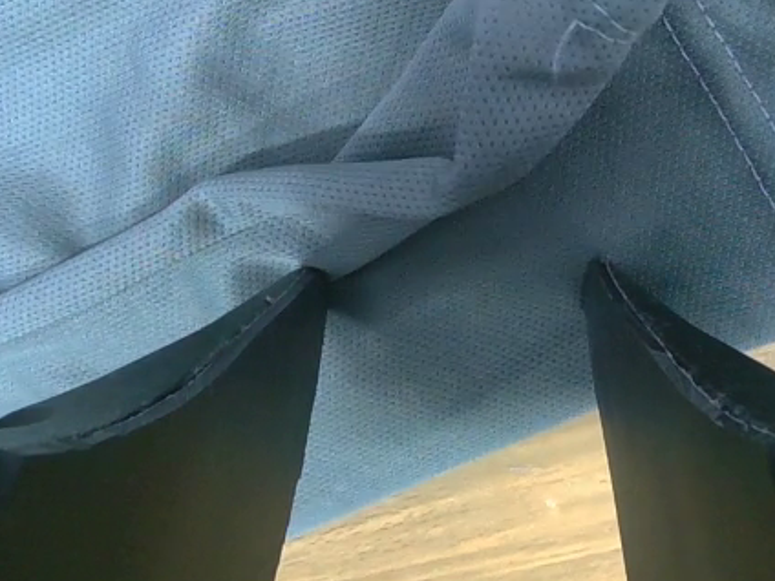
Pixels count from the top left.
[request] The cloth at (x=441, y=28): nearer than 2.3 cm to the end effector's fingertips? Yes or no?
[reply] no
